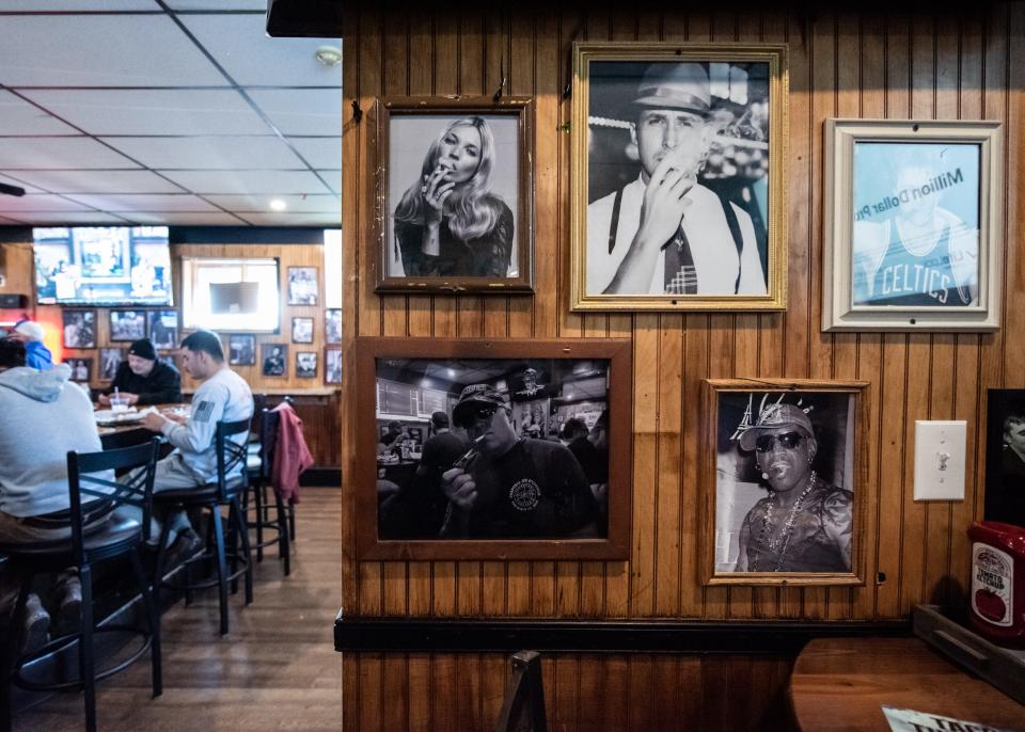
The span of the gold framed photograph seen at x=679, y=177 from edge to edge is 0.322m.
The framed black and white photograph seen at x=493, y=449 measures 0.426m across.
